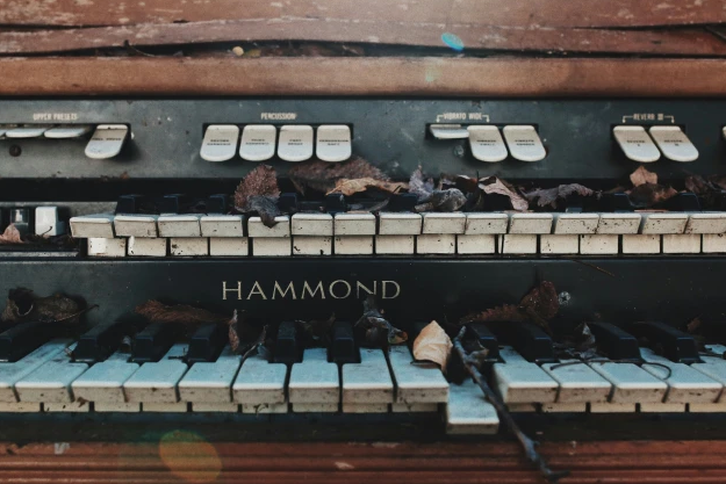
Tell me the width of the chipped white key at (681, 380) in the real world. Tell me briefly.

Something like 18 millimeters.

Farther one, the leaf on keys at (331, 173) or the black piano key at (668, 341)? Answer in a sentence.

The leaf on keys lies farther out.

